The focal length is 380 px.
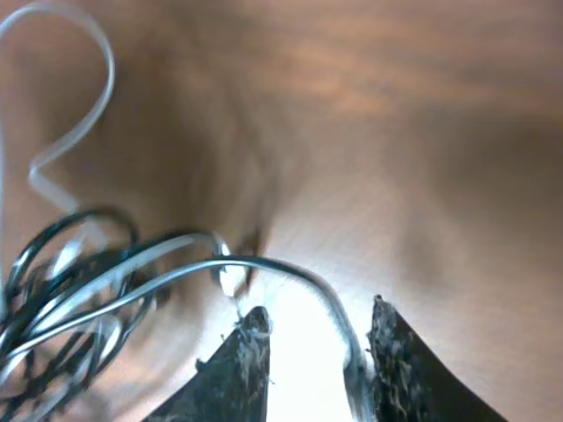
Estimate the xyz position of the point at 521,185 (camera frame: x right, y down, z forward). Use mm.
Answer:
(119, -12, 178)

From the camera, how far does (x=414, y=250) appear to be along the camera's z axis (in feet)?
0.635

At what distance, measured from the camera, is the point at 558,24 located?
0.576 feet

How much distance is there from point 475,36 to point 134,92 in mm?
207

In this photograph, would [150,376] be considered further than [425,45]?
Yes

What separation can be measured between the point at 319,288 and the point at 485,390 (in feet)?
0.316

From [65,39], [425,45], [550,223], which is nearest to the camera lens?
[550,223]

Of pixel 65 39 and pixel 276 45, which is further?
pixel 65 39

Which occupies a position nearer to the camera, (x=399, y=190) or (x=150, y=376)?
(x=399, y=190)

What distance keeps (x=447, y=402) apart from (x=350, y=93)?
180 millimetres

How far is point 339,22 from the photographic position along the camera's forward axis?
0.212 m

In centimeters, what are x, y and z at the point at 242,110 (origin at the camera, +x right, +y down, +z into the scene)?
(-2.3, -6.0, 22.9)

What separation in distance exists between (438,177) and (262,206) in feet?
0.322

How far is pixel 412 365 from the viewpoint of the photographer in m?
0.068

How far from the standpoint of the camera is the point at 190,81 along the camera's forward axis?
0.241m

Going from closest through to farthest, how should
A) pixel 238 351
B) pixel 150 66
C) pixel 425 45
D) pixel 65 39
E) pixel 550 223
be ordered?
pixel 238 351, pixel 550 223, pixel 425 45, pixel 150 66, pixel 65 39

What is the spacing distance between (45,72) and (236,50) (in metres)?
0.147

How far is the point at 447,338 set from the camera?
0.186 m

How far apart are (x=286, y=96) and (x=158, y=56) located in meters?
0.093

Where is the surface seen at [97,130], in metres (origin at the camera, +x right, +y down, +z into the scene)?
(-0.121, -0.054, 0.263)

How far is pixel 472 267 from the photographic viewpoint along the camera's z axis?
18.4 centimetres

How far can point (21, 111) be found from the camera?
28.5 centimetres

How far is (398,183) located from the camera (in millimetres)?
198
